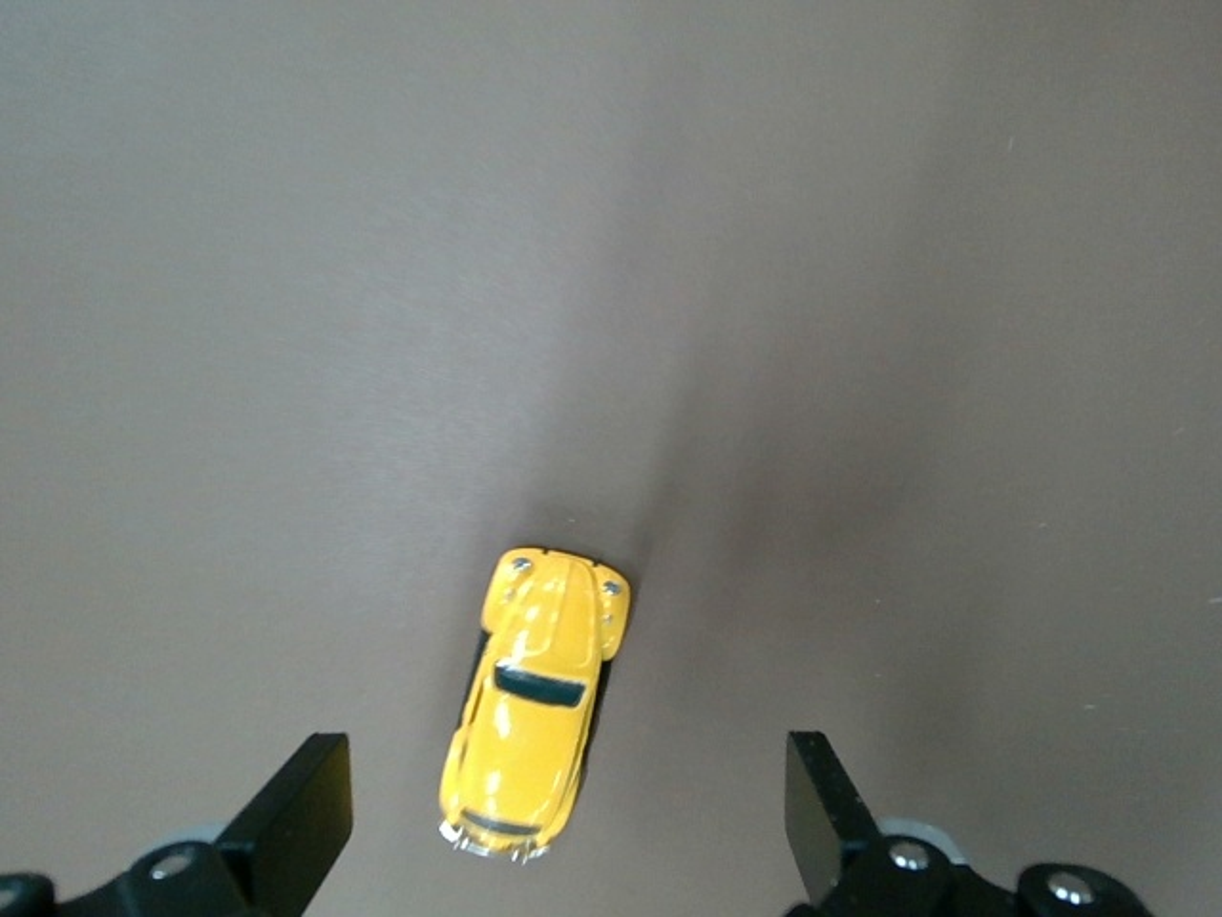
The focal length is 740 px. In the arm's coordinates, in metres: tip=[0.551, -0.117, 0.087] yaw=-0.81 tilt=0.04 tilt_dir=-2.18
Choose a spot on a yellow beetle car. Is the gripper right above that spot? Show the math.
Yellow beetle car: at (554, 619)
Spot straight below the gripper: (583, 632)
Offset right in the picture ≈ -0.009 m
Offset up in the picture ≈ 0.004 m
Picture right, in the arm's axes = (cos(yaw), sin(yaw)) = (cos(-0.81), sin(-0.81)) = (0.689, -0.724)
Picture up, in the arm's axes = (-sin(yaw), cos(yaw)) = (0.724, 0.689)
Move = offset right · picture right + offset up · picture up = -0.009 · (0.689, -0.724) + 0.004 · (0.724, 0.689) = (-0.003, 0.009) m
Goal = tip + move = (0.551, -0.117) + (-0.003, 0.009) = (0.548, -0.108) m
Length of the move = √((-0.003)² + 0.009²) = 0.009 m
Lined up (within 0.02 m)? 0.009 < 0.02, so yes
